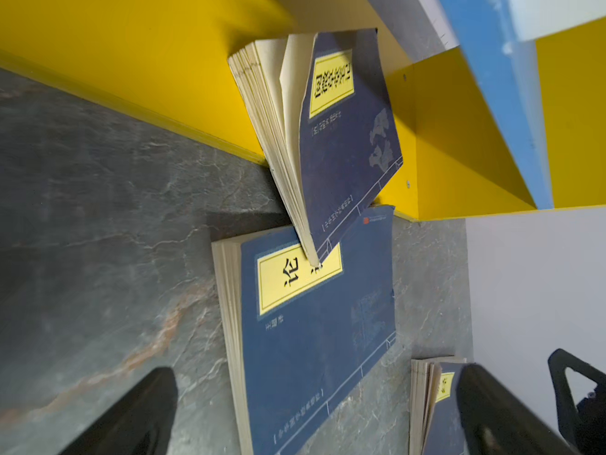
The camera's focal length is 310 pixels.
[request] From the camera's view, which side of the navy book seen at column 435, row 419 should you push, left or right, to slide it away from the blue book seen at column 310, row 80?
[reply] left
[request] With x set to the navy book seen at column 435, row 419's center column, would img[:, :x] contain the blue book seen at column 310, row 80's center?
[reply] yes
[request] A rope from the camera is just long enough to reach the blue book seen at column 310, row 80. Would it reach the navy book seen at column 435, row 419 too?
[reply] no
